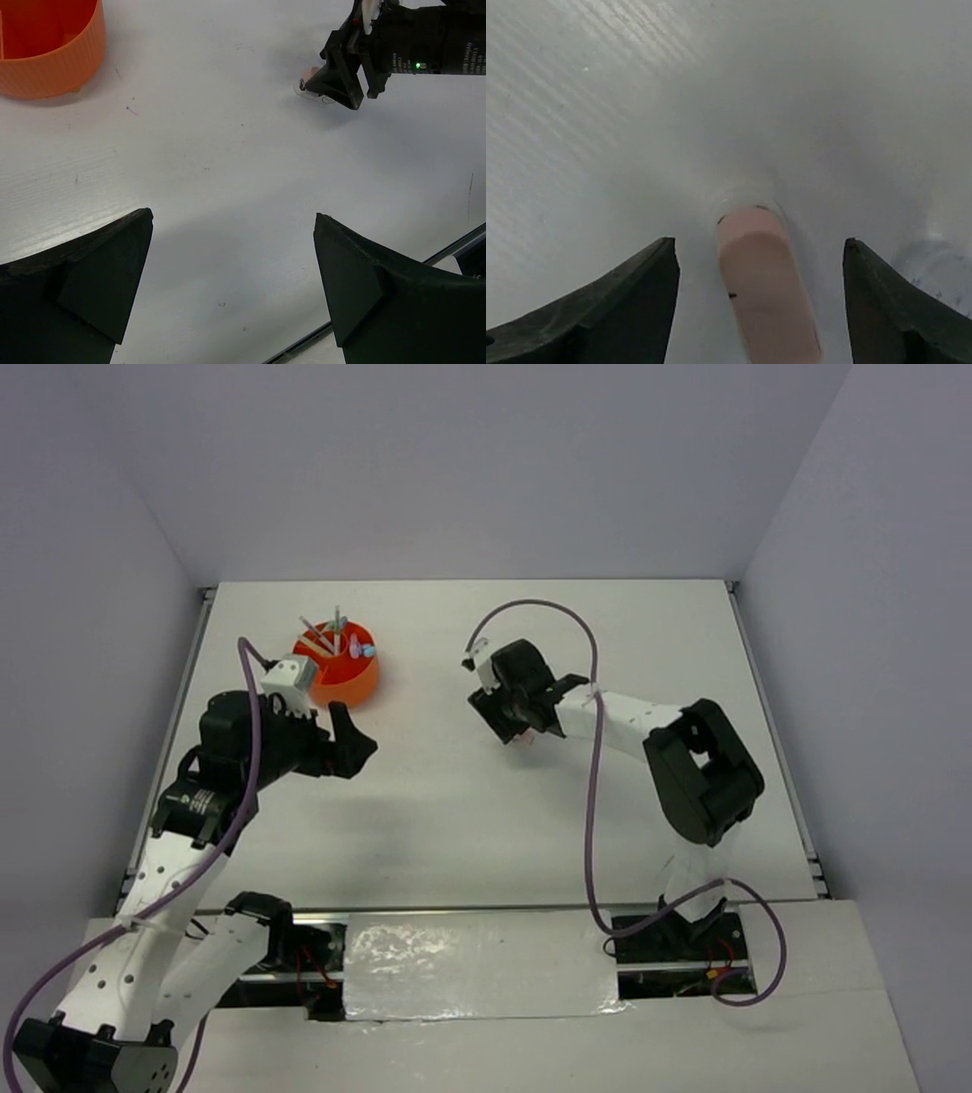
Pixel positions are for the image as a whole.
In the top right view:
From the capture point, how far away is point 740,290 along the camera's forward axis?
153 millimetres

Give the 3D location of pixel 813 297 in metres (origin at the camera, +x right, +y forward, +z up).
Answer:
(0.032, 0.196, -0.044)

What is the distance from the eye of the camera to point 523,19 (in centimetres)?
17.2

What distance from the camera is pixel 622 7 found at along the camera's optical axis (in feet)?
0.565

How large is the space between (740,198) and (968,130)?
0.088 metres

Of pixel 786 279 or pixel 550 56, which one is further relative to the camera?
pixel 550 56

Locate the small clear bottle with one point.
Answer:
(966, 292)

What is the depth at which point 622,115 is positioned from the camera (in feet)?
0.588

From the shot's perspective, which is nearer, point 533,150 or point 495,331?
point 495,331

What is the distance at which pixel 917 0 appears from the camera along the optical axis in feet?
0.574

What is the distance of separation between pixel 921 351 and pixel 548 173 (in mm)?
145

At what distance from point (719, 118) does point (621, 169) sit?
3.8 centimetres

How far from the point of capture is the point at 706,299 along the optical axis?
7.64 inches

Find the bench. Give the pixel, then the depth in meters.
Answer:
[544,45], 0.174 meters

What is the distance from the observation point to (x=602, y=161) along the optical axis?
18.2cm

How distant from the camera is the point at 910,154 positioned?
0.186 m

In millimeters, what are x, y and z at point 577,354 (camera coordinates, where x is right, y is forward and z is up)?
(-22, 79, -26)

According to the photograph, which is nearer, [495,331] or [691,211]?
[495,331]

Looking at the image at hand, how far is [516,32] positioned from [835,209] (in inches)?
4.83

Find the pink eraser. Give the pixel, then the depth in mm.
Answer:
(768, 288), 154 mm
